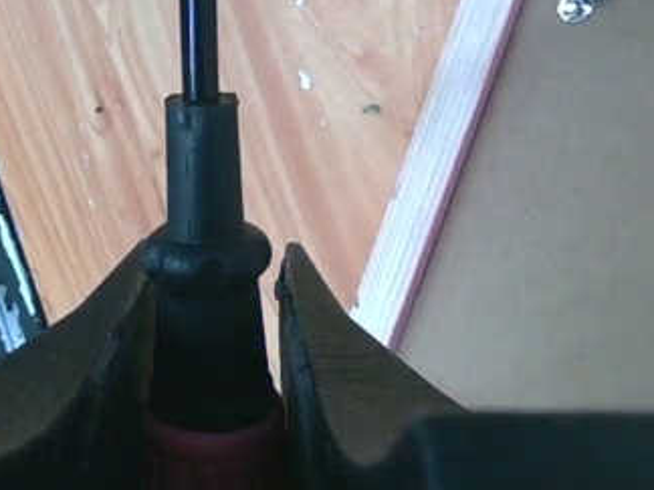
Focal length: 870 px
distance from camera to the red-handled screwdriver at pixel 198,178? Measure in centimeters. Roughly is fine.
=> 10 cm
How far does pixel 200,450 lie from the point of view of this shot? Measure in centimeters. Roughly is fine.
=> 10 cm
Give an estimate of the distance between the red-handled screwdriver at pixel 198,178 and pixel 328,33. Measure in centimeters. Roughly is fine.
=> 18 cm
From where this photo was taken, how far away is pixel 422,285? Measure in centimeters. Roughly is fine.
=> 26 cm
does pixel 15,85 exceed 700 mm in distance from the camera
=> no
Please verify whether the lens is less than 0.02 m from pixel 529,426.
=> no
